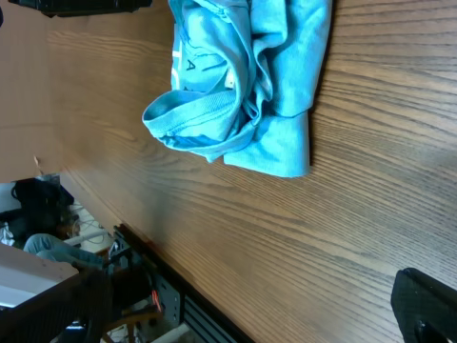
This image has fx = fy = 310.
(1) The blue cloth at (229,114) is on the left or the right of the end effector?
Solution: left
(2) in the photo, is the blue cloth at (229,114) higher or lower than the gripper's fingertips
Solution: Higher.
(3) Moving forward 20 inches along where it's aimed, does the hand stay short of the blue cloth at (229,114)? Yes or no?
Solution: No.
